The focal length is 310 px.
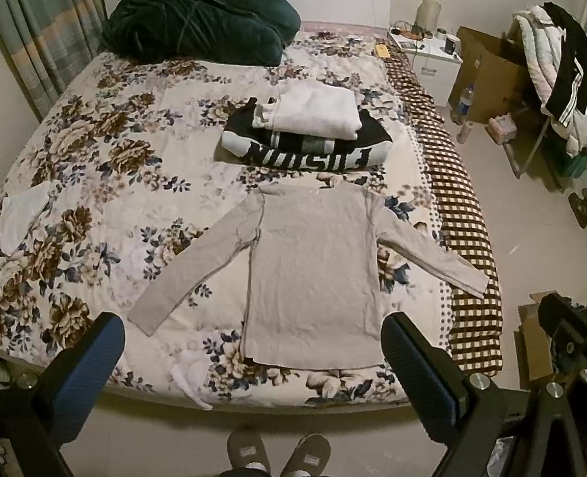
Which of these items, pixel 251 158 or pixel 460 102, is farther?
pixel 460 102

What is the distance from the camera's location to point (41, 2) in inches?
32.24

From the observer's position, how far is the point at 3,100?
2.890 ft

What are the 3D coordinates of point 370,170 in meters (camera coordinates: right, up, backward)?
(0.238, 0.201, -0.921)

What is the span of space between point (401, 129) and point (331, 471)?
1.215 m

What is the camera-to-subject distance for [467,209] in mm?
852

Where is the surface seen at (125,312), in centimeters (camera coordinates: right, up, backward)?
(-40.1, -18.6, -66.7)

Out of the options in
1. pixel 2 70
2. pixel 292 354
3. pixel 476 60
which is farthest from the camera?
pixel 476 60

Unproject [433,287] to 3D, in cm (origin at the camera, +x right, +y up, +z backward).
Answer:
(35.7, -12.4, -73.3)

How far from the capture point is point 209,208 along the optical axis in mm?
833

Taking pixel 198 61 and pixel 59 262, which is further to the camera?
pixel 198 61

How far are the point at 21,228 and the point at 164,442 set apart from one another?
0.885 meters

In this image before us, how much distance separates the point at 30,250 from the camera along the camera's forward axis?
0.708m

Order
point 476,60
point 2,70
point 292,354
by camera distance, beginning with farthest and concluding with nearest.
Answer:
point 476,60
point 2,70
point 292,354

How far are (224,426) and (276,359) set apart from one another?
50.4cm

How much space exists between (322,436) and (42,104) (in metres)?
1.959

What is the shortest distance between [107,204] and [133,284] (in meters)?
0.285

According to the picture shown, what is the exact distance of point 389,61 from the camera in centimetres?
131.2

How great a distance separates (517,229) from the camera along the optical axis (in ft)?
4.837

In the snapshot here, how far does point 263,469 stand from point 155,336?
0.590m

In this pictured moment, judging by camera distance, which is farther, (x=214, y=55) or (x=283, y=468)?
(x=214, y=55)

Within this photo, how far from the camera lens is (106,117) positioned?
993 millimetres

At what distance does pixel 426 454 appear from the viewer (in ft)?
2.940
